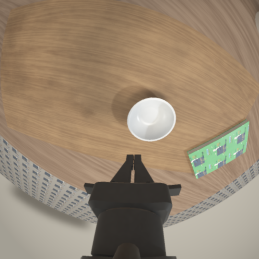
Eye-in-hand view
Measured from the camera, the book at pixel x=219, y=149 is 266 mm away.
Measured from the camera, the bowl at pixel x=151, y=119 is 232 mm away.
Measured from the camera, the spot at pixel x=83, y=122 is 244 mm away.
